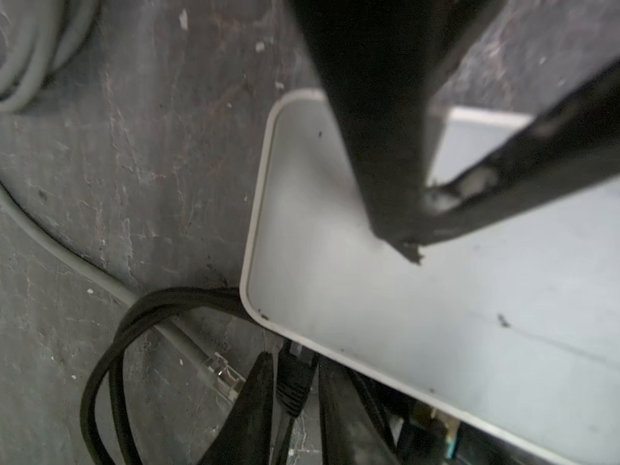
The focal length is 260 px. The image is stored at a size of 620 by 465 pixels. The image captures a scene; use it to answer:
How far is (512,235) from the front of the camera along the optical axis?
0.063m

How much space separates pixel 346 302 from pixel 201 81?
0.100 m

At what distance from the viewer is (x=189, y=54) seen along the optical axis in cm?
10.4

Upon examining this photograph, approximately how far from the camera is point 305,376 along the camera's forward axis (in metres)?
0.095

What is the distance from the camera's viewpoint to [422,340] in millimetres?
72

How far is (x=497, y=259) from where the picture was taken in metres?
0.065

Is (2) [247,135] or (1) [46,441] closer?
(2) [247,135]

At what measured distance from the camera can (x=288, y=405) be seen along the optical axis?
98 millimetres

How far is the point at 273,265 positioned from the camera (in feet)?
0.271

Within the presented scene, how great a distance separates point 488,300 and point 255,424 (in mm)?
64

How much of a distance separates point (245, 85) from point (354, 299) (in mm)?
85

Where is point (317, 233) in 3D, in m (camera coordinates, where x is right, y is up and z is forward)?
(0.002, 0.000, 0.077)

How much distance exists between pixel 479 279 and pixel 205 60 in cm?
12.0

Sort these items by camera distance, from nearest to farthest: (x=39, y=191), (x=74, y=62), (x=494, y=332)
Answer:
(x=494, y=332) → (x=74, y=62) → (x=39, y=191)

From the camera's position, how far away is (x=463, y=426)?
0.085 meters

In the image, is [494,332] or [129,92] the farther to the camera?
[129,92]

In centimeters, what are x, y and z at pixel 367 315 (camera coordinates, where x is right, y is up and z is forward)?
(1.6, -2.2, 7.6)
